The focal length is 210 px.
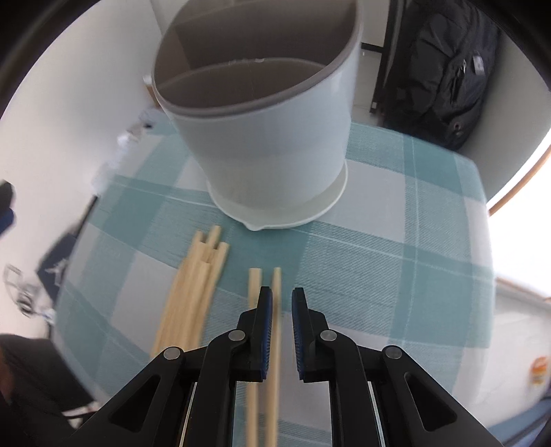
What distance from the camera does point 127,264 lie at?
0.160 m

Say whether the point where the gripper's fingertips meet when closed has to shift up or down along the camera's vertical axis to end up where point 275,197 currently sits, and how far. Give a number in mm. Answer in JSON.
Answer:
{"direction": "up", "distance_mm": 62}

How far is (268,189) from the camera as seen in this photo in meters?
0.123

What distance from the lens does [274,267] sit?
0.144 meters

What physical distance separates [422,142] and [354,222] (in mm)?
157

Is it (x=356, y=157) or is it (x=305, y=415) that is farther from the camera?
(x=356, y=157)

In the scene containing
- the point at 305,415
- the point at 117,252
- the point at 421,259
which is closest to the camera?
the point at 305,415

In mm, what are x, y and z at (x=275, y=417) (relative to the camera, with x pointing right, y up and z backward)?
(-4, -120, -105)

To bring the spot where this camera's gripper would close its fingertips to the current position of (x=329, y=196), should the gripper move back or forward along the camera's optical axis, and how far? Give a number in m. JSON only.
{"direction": "forward", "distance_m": 0.021}

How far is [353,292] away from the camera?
140 millimetres

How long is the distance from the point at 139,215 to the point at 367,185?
0.223 meters

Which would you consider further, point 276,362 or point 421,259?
point 421,259

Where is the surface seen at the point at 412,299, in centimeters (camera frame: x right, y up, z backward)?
(9.7, -4.5, -13.2)

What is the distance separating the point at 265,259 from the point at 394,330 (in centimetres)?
10.6

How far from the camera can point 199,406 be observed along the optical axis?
41 mm

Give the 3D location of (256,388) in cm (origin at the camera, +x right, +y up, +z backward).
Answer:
(-1.7, -10.0, -11.6)

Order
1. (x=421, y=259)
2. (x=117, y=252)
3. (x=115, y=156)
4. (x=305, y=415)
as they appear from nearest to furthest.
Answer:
(x=305, y=415) → (x=421, y=259) → (x=117, y=252) → (x=115, y=156)

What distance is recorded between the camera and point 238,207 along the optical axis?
146 millimetres

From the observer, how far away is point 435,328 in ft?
0.391

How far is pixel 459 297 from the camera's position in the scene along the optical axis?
0.409ft

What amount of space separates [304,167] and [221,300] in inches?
3.94

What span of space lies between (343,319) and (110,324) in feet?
0.656

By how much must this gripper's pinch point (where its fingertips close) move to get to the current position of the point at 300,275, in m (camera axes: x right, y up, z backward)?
(0.012, 0.011, -0.018)

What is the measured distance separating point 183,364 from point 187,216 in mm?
140

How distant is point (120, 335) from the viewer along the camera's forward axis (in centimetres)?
13.2

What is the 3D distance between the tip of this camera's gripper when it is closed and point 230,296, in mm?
37

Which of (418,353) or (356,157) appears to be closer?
(418,353)
